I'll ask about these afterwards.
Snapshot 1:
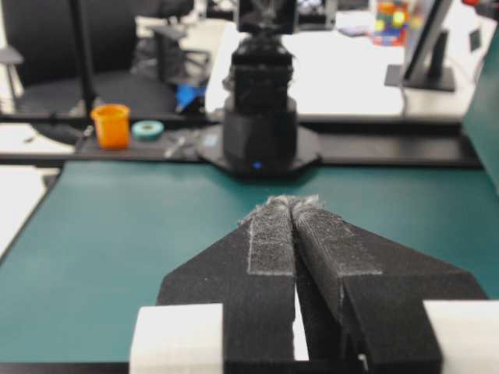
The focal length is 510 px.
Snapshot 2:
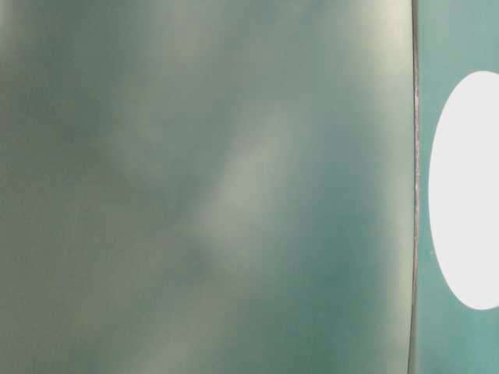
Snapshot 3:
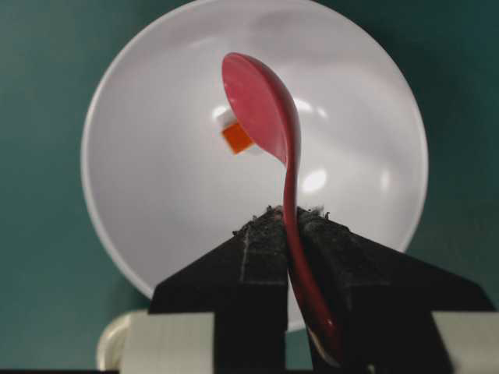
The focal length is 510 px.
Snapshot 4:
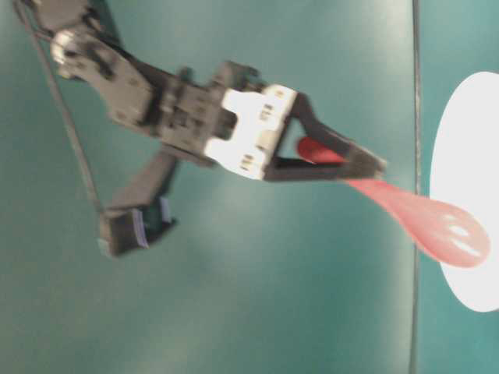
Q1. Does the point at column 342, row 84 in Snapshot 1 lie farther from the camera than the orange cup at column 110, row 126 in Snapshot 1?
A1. yes

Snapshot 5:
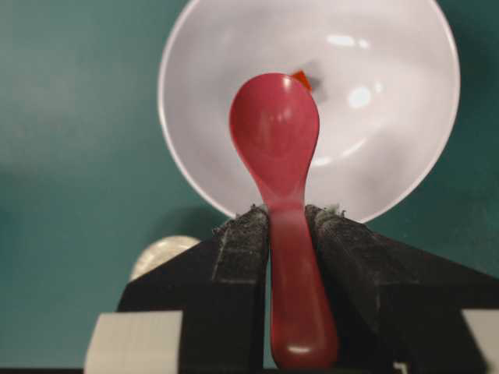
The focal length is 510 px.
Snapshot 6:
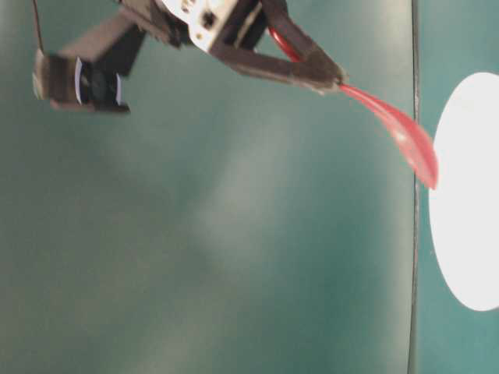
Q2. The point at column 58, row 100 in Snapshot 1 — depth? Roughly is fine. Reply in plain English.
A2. The range from the camera to the point at column 58, row 100 in Snapshot 1 is 1.60 m.

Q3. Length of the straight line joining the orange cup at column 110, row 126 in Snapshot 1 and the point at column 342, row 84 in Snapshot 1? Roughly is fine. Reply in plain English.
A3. The actual distance between the orange cup at column 110, row 126 in Snapshot 1 and the point at column 342, row 84 in Snapshot 1 is close to 0.62 m.

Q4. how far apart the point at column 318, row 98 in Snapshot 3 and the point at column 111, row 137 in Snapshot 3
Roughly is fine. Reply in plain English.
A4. Between the point at column 318, row 98 in Snapshot 3 and the point at column 111, row 137 in Snapshot 3, the distance is 0.11 m.

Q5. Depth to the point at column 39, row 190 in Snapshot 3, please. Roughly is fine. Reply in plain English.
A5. Seen from the camera, the point at column 39, row 190 in Snapshot 3 lies at a depth of 0.31 m.

